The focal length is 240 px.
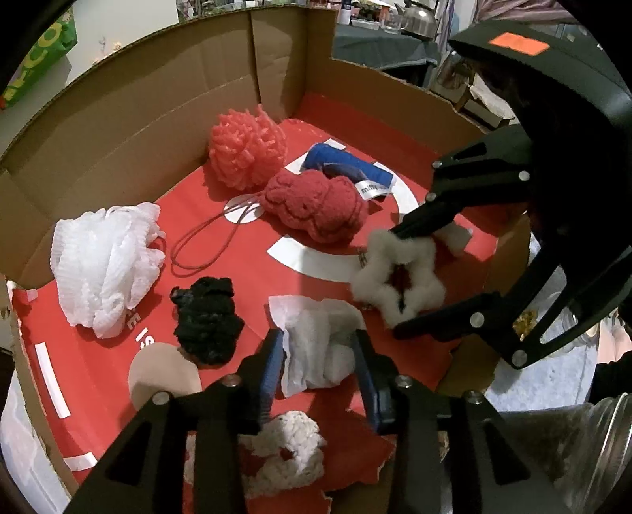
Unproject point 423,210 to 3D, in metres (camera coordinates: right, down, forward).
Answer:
(0.066, -0.039, 0.135)

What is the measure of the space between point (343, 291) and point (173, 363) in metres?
0.112

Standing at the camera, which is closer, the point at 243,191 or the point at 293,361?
the point at 293,361

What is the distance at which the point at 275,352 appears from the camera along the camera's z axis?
103mm

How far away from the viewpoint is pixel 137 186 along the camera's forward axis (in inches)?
5.95

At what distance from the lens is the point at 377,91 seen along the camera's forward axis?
174 mm

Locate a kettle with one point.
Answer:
(418, 15)

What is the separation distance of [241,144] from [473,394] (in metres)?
0.183

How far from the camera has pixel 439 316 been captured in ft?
0.347

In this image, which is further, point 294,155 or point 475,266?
point 294,155

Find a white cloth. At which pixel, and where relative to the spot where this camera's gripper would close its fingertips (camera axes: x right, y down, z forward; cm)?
(320, 348), offset (0.2, 0.2, -1.4)

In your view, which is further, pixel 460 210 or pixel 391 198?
pixel 391 198

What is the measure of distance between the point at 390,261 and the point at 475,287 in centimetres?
7.6

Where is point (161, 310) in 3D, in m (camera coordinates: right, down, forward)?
(-0.104, 0.024, 0.137)

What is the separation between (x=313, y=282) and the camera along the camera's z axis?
0.150 meters

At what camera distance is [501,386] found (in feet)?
0.415

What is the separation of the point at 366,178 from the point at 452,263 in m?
0.093

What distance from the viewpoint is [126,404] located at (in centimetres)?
10.4

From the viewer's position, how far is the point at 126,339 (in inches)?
4.96
